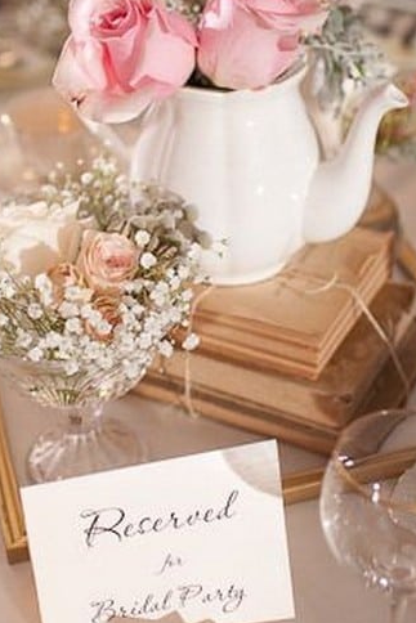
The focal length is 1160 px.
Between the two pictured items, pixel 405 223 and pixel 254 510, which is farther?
pixel 405 223

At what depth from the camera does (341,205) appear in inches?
40.1

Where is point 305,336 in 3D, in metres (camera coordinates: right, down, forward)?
(0.08, 0.02, 0.97)

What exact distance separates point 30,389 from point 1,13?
1109mm

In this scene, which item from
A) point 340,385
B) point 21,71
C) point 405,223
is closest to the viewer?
point 340,385

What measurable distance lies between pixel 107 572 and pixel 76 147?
2.00ft

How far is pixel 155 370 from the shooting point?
3.43 ft

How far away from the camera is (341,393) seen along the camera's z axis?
98 cm

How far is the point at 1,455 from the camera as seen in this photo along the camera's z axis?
1.01 meters

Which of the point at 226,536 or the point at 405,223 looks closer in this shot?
the point at 226,536

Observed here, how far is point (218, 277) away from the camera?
102cm

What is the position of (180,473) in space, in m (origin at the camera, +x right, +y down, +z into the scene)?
(-0.02, 0.12, 0.84)

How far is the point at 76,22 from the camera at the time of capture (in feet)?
2.75

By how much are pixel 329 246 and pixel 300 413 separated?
6.7 inches

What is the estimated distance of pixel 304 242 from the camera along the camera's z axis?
106 cm

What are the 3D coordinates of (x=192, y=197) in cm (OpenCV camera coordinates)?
(-1, -10, 99)

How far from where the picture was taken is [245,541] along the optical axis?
0.86 meters

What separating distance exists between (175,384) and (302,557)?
0.20m

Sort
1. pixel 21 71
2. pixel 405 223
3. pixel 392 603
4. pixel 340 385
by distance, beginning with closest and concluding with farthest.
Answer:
1. pixel 392 603
2. pixel 340 385
3. pixel 405 223
4. pixel 21 71

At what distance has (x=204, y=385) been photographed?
1031mm

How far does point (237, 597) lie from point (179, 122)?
383mm

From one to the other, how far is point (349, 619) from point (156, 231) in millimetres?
326

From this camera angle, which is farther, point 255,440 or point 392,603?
point 255,440
